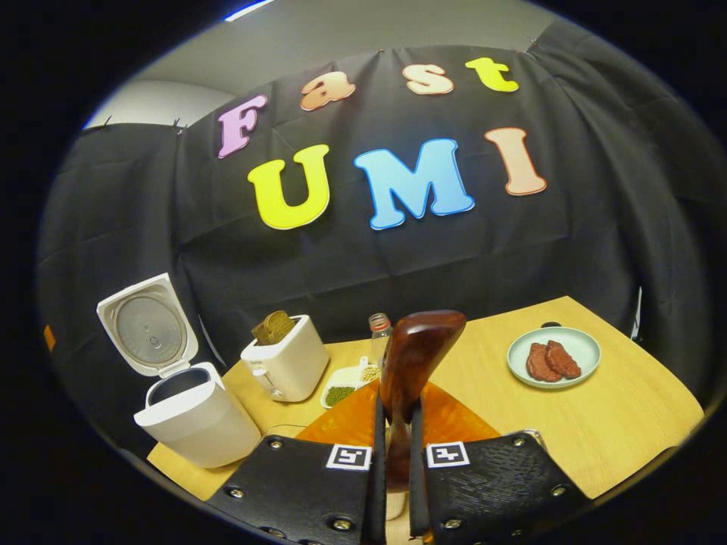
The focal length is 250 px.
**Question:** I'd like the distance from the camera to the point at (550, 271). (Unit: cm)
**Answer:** 63.8 centimeters

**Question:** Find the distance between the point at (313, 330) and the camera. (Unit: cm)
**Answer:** 61.1 centimeters

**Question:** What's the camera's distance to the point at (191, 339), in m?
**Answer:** 0.451 meters

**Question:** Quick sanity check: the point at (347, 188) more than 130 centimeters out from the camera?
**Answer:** no

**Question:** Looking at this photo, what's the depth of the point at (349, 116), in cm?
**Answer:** 71.8 centimeters

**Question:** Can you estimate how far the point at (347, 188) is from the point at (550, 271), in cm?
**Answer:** 74.5 centimeters

